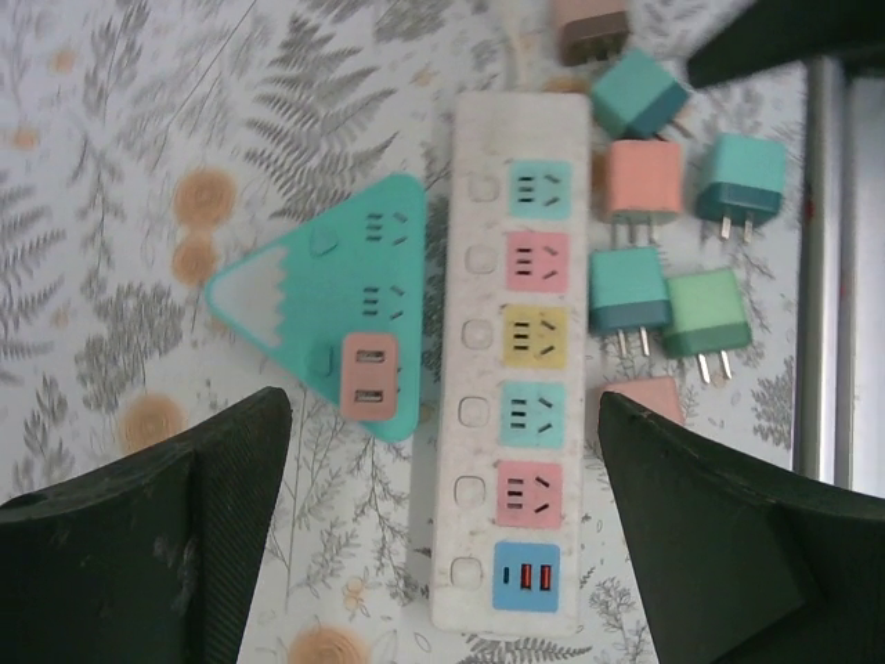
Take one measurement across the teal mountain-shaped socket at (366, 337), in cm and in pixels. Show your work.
True span ≈ 12.5 cm
Edge pixels: (303, 225), (416, 425)
Apparent span = √((416 − 303)² + (425 − 225)²) = 230 px
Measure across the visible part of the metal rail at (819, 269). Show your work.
True span ≈ 2.1 cm
Edge pixels: (804, 269), (840, 270)
Apparent span = √((840 − 804)² + (270 − 269)²) = 36 px
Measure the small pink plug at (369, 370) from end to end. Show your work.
True span ≈ 3.9 cm
Edge pixels: (369, 334), (369, 419)
Apparent span = 419 − 334 = 85 px
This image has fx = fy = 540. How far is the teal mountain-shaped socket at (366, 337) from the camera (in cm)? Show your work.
Depth = focal length × true span ÷ apparent span = 540 × 12.5 ÷ 230 = 29.3 cm
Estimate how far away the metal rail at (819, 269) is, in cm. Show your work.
Depth = focal length × true span ÷ apparent span = 540 × 2.1 ÷ 36 = 31.5 cm
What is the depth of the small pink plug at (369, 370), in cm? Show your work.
Depth = focal length × true span ÷ apparent span = 540 × 3.9 ÷ 85 = 24.8 cm
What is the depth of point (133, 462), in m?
0.093
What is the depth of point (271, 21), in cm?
35.8
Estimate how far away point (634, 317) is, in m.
0.299
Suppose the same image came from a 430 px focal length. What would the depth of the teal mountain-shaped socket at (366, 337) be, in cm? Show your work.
Depth = focal length × true span ÷ apparent span = 430 × 12.5 ÷ 230 = 23.4 cm
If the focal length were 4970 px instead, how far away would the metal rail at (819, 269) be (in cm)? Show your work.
Depth = focal length × true span ÷ apparent span = 4970 × 2.1 ÷ 36 = 289.9 cm
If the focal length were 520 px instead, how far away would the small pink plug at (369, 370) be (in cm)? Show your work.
Depth = focal length × true span ÷ apparent span = 520 × 3.9 ÷ 85 = 23.9 cm
